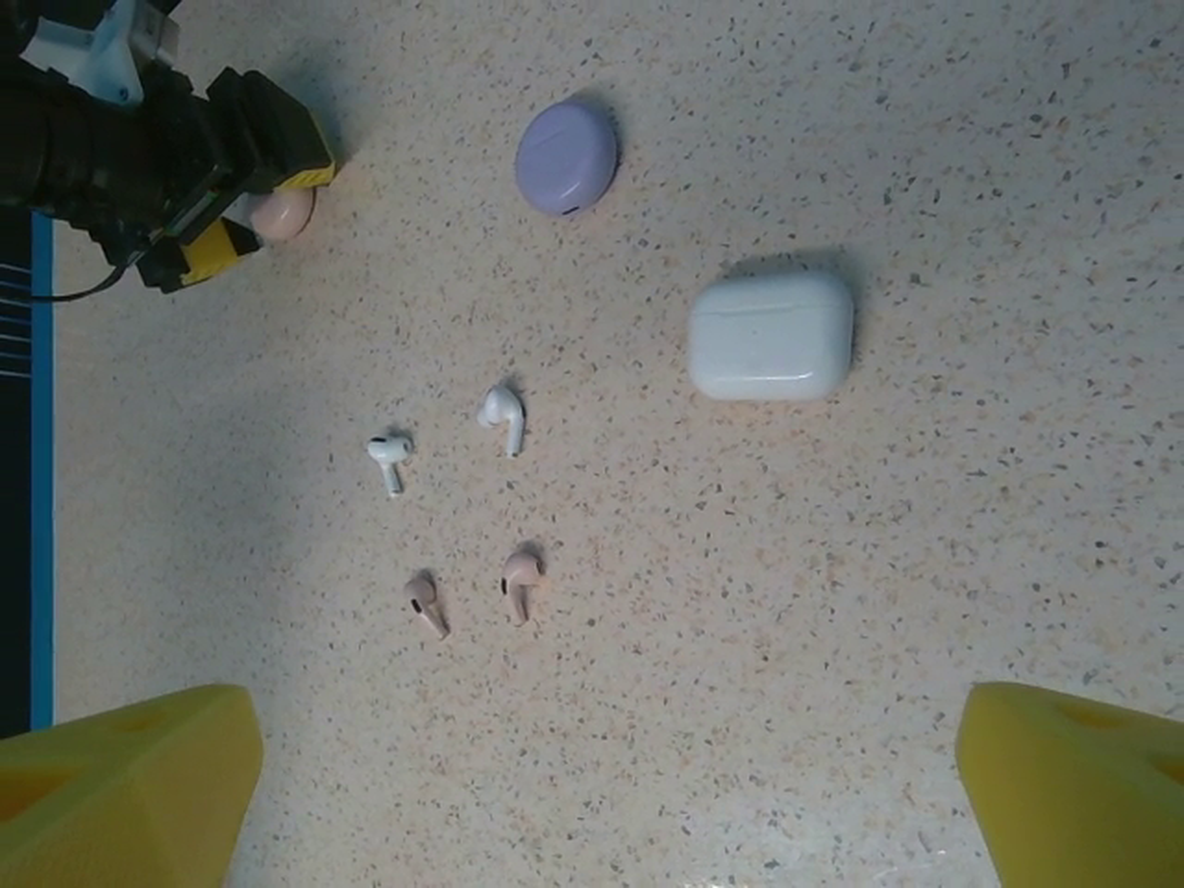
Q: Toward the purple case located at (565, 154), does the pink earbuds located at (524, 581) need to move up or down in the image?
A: up
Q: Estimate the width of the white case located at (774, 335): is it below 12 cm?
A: yes
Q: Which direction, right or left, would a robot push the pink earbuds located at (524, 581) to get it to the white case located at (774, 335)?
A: right
